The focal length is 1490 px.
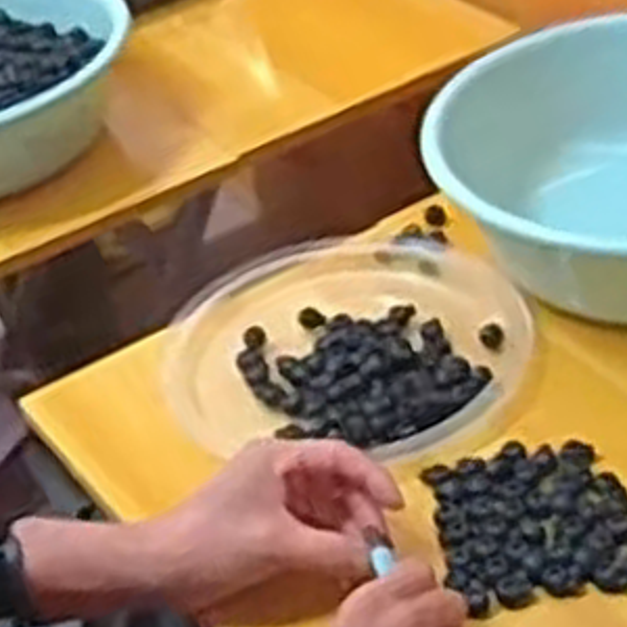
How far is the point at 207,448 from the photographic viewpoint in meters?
0.914

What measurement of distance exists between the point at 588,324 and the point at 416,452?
166mm

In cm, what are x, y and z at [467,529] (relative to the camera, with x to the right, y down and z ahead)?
(8.6, 12.0, 82.6)

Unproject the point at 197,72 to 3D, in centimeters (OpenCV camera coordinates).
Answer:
(-10.7, -22.2, 139.1)

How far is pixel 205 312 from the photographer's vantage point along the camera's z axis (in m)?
0.991

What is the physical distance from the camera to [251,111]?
1305 mm

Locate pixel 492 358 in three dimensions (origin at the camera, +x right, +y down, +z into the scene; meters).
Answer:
(0.113, 0.029, 0.948)

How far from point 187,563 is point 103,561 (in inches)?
1.80

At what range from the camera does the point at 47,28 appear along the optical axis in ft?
4.231

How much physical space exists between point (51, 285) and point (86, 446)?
0.810 m

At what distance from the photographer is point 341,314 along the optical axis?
996mm

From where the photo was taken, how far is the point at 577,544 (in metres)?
0.807

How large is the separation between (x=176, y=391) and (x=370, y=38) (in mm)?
583

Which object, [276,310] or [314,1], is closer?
[276,310]

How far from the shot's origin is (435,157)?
0.978 m

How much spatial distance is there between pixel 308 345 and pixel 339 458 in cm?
18.9

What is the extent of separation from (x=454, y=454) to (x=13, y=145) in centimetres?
51.6

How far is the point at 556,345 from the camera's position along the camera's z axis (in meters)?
0.954

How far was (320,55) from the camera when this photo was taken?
1446 millimetres
